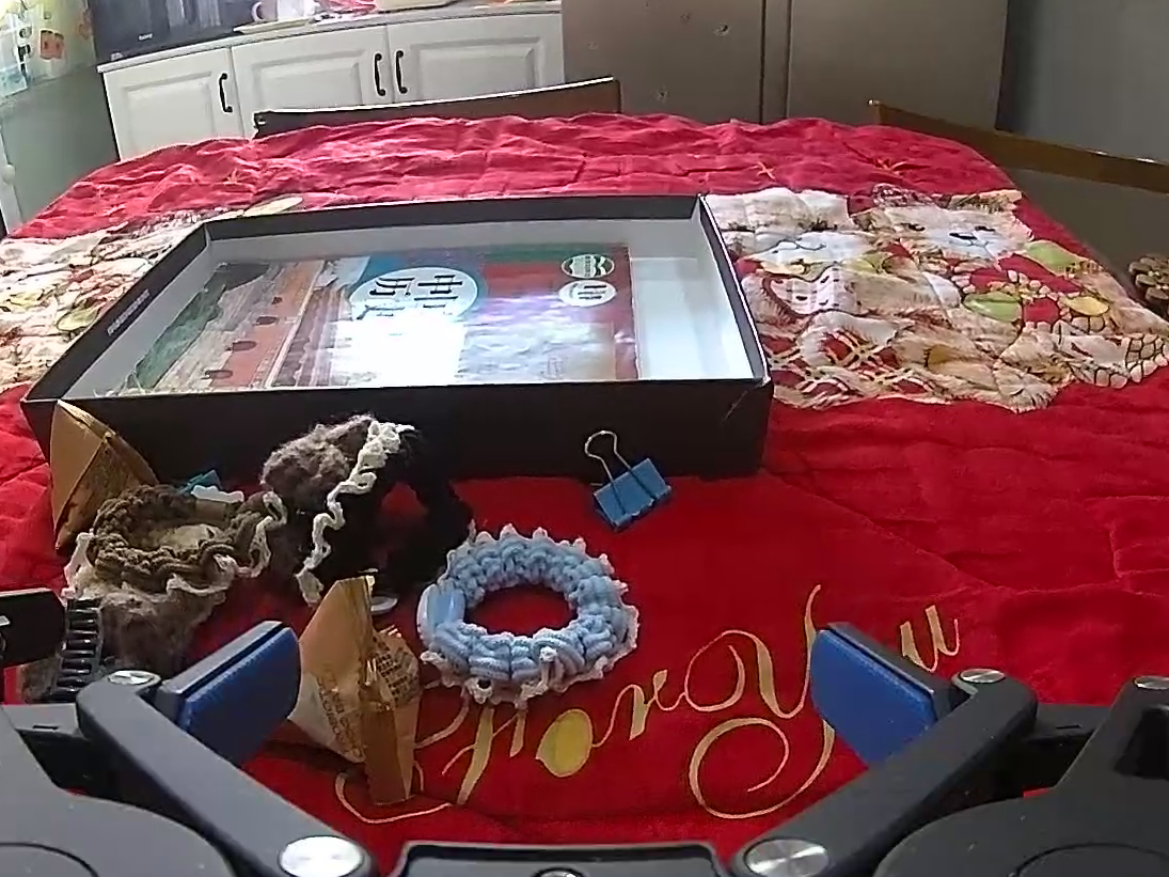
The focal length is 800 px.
How much distance lies between the red quilt at <1093, 539> and the blue binder clip at <636, 491>, point to point?

0.185m

Is the light blue scrunchie small enough across to fit a 0.098m opening?

yes

Which has more distance from the camera: the red quilt or the light blue scrunchie?

the red quilt

How far off is the blue binder clip at <636, 491> from whoever took this picture?

0.292m

